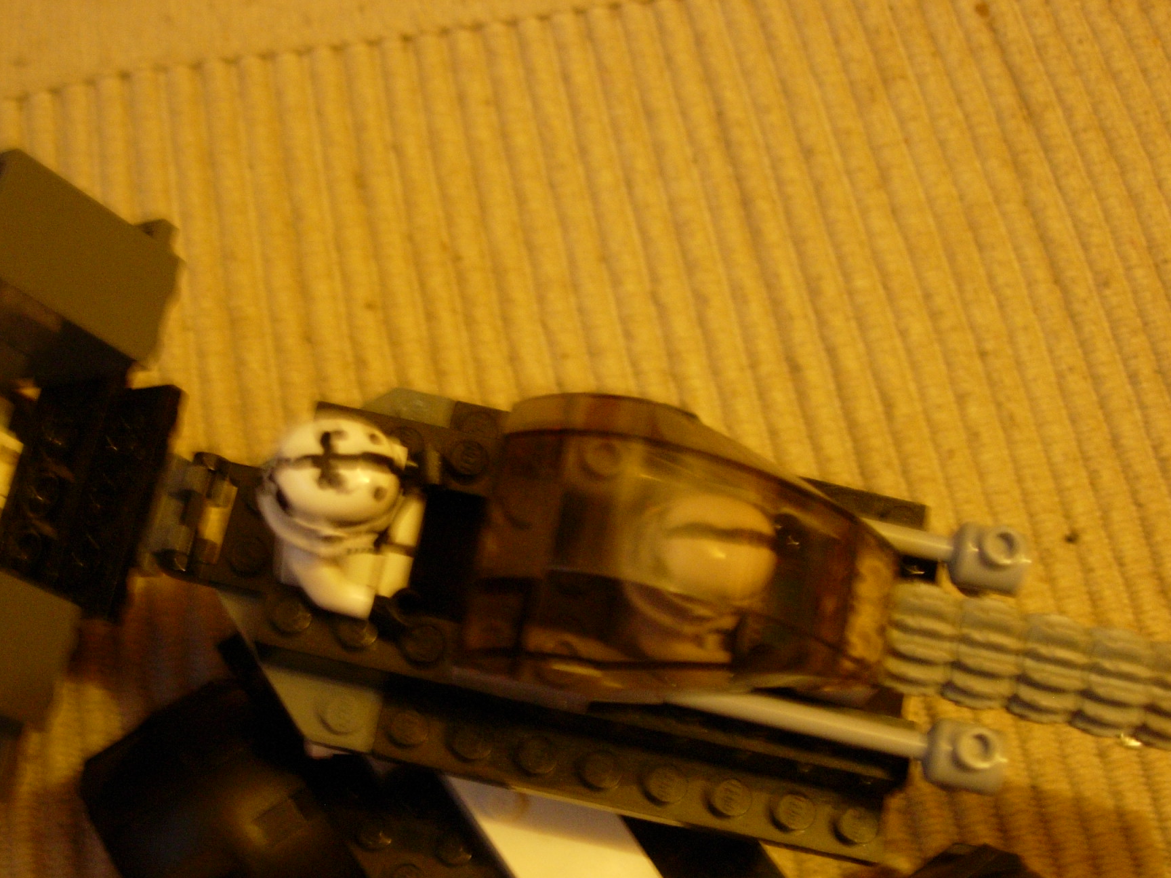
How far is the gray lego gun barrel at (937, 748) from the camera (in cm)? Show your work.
Edge pixels: (669, 701), (1006, 761)
True size ≈ 3.9 cm
Size in pixels = √((1006 − 669)² + (761 − 701)²) = 342 px
Focal length ≈ 1640 px
Distance from the camera = focal length × true size ÷ size in pixels = 1640 × 3.9 ÷ 342 = 18.7 cm
